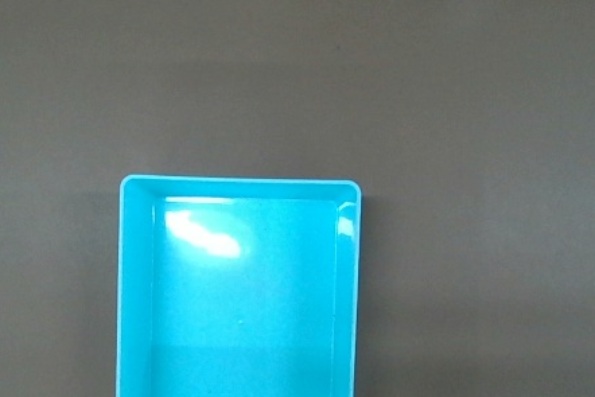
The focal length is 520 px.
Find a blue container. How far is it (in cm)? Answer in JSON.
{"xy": [240, 267], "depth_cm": 62.6}
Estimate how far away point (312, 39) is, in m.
0.62
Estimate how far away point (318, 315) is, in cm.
62.9
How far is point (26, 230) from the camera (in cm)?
62.4
